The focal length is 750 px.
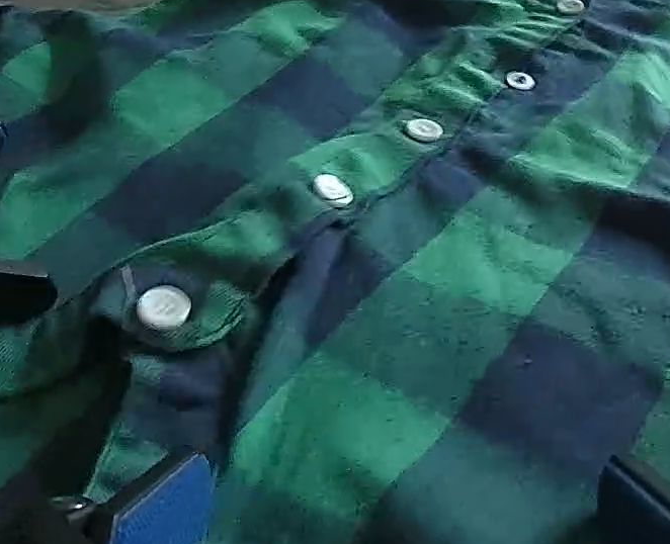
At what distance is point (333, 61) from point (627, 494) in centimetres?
23.1

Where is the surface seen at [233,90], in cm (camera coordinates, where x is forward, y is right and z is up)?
(29.1, -4.1, 7.1)

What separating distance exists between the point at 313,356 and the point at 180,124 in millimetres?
119

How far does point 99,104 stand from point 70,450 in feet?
0.502

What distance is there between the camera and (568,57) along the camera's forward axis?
328 millimetres

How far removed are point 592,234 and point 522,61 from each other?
0.119 m

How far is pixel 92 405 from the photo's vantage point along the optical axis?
0.608 ft

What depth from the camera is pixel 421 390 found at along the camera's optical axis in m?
0.184

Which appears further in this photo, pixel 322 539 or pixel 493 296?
pixel 493 296

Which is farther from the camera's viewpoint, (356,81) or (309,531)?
(356,81)

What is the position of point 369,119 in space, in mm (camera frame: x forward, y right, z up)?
(293, 13, 60)

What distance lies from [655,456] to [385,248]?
102 millimetres

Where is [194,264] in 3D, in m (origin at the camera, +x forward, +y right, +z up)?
(0.203, -0.038, 0.002)

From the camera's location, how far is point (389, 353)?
19.4 cm

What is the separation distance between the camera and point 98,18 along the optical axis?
0.333 metres

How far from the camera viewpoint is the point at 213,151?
26.3 centimetres

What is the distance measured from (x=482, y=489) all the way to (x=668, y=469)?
1.78 inches

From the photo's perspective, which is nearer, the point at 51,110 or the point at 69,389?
the point at 69,389

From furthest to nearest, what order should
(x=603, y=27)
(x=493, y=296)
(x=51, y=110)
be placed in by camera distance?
(x=603, y=27) → (x=51, y=110) → (x=493, y=296)

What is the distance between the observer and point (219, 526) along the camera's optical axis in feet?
0.512

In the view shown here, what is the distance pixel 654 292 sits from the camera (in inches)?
8.14

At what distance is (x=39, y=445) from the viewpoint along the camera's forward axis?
17.8cm

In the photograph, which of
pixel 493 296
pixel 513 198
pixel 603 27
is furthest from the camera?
pixel 603 27
